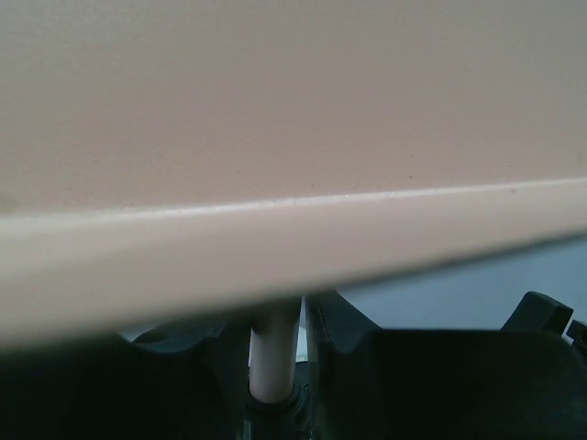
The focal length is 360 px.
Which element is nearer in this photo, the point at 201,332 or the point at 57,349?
the point at 57,349

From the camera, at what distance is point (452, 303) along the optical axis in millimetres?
558

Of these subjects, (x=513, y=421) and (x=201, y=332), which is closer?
(x=513, y=421)

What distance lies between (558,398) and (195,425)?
59 millimetres

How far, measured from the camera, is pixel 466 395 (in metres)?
0.030

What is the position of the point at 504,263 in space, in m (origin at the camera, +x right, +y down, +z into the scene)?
(0.294, 0.055, 0.503)

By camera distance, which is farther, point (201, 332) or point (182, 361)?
point (201, 332)

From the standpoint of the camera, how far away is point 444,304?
0.564 metres

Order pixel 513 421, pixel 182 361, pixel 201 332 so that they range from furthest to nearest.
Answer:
pixel 201 332 → pixel 182 361 → pixel 513 421

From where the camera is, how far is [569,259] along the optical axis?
1.542ft

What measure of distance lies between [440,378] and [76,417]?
34mm

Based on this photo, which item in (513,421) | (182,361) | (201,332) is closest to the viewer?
(513,421)

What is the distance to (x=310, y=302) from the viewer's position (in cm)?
9.8

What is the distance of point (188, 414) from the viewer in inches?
2.39

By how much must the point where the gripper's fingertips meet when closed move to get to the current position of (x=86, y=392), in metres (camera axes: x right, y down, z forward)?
(-0.014, -0.002, -0.114)

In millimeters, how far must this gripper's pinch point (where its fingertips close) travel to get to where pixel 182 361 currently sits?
97

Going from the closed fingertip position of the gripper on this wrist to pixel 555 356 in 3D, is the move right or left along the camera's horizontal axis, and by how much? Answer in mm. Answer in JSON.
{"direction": "right", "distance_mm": 30}

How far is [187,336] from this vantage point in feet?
0.244

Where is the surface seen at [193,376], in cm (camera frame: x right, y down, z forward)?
(-1.7, 2.5, 5.8)

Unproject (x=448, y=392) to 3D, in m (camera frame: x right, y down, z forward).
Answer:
(0.013, 0.014, 0.030)

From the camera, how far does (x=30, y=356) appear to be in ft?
0.110

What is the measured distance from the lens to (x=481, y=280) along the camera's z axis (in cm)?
52.7
